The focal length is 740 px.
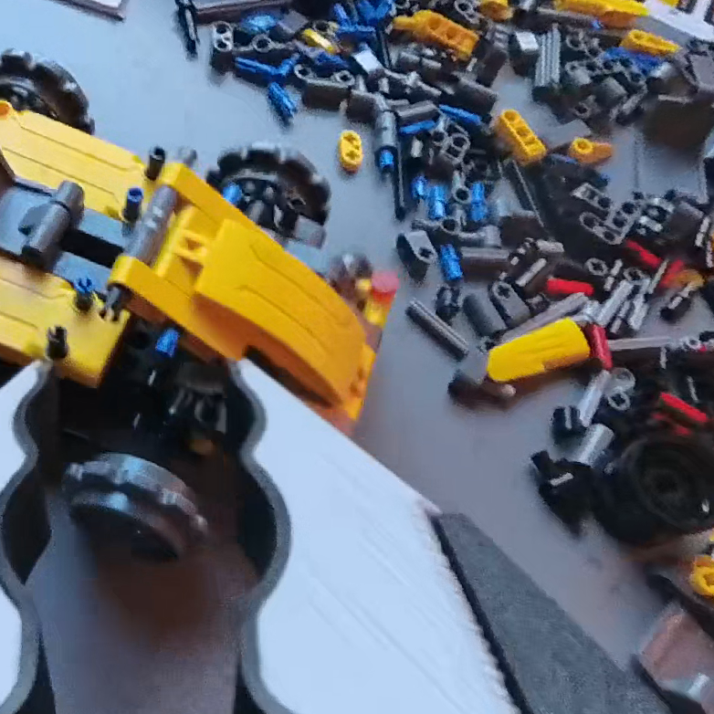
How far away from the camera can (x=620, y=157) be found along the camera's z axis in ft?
1.096

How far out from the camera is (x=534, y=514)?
24.2cm

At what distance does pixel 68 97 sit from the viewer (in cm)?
21.9

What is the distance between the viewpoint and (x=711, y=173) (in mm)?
342

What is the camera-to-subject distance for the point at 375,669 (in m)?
0.075

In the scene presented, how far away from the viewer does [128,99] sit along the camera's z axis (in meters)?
0.270
